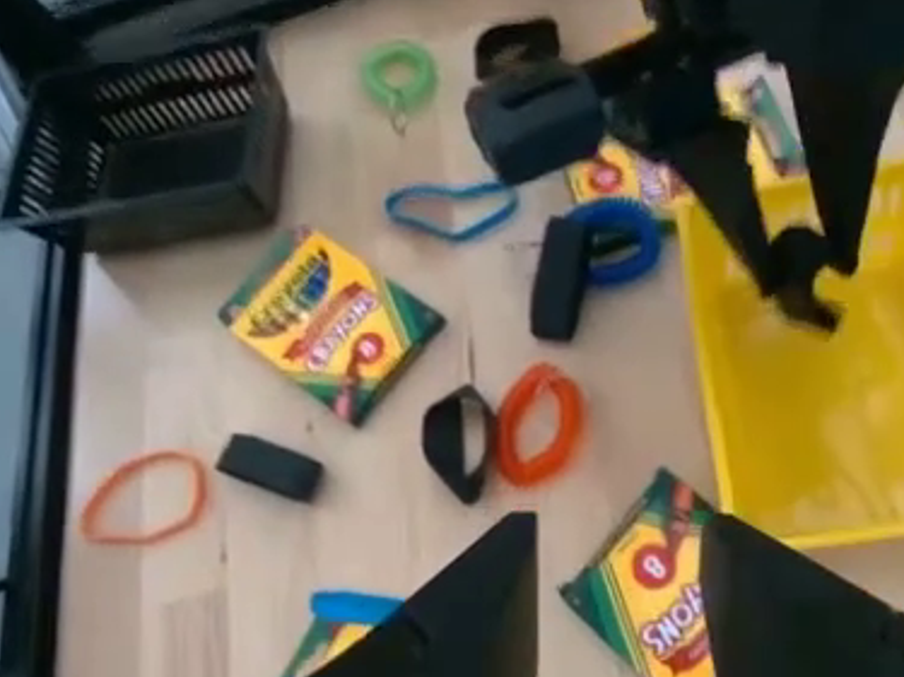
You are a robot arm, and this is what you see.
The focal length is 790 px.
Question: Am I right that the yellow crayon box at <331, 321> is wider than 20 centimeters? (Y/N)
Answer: N

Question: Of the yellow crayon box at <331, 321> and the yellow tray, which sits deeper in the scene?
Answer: yellow crayon box

